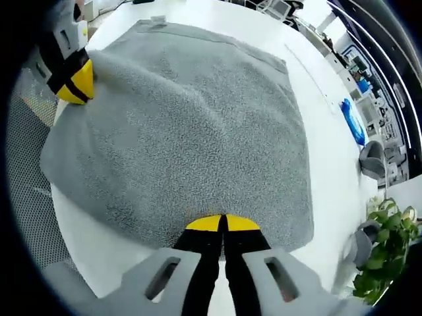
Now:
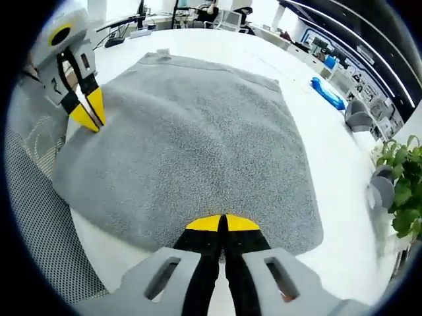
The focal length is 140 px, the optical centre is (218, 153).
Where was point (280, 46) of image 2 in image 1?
[320, 50]
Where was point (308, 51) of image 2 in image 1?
[346, 66]
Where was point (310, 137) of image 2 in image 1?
[318, 172]
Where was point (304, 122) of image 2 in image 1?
[319, 150]
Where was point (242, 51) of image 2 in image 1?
[280, 42]
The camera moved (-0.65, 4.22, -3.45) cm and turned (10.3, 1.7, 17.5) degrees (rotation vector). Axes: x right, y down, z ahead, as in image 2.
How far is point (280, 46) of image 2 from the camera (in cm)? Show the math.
In image 1: (320, 50)
Lens distortion: too large to triangulate
Estimated depth ≈ 212.3 cm
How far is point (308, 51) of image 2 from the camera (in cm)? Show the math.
In image 1: (346, 66)
Lens distortion: too large to triangulate
Estimated depth ≈ 175.4 cm
